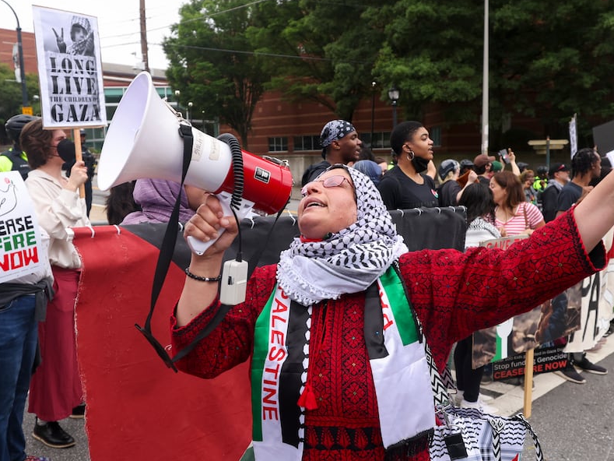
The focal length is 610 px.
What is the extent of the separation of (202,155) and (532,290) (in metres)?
0.85

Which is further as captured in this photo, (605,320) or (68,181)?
(605,320)

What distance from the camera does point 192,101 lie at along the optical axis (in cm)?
3239

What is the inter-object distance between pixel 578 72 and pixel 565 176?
14.8 metres

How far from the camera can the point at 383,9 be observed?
21.8m

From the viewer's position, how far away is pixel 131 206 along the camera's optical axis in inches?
140

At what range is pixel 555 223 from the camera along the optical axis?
57.8 inches

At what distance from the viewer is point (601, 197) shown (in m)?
1.40

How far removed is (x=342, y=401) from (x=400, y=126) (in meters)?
3.57

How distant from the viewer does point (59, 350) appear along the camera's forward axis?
3628 mm

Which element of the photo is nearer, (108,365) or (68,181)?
(108,365)

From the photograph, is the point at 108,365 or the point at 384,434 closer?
the point at 384,434

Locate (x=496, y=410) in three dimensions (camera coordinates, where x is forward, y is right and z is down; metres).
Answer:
(4.66, 1.40, 1.35)

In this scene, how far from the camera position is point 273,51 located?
28238 mm

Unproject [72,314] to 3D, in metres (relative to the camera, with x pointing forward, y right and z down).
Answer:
(3.66, -1.44, 0.52)

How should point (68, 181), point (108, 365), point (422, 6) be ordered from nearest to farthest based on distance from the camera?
point (108, 365) < point (68, 181) < point (422, 6)

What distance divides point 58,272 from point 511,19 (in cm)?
1925

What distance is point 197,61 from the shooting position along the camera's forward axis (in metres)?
31.4

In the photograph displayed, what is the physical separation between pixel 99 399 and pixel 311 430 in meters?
0.85

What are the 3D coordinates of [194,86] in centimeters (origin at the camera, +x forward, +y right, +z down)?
(3148, -583, -744)

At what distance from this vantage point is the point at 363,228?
1606mm

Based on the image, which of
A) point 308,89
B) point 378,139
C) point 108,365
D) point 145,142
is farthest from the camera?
point 378,139

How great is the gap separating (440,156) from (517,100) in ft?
19.5
